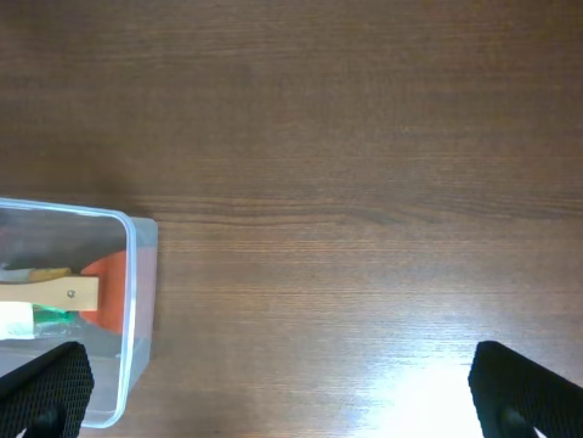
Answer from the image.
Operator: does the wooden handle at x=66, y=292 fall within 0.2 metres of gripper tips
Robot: No
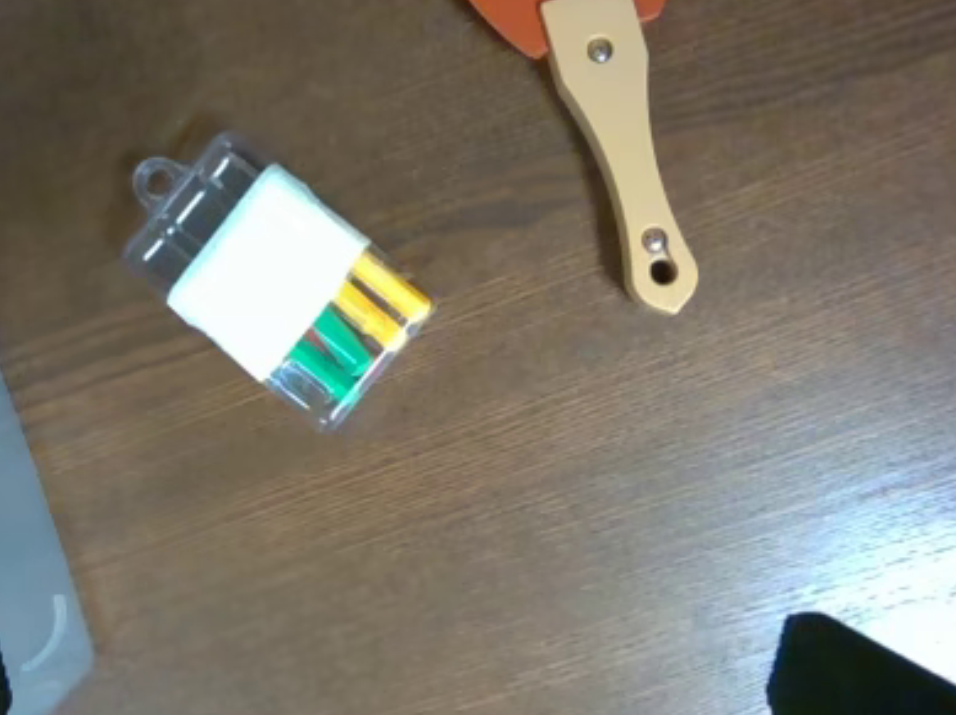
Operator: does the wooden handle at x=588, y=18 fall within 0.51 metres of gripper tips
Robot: Yes
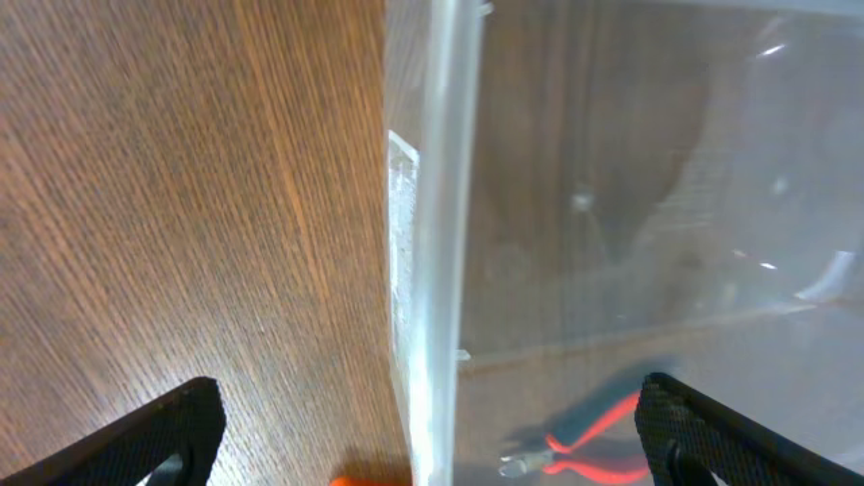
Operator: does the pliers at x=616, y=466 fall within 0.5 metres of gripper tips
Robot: Yes
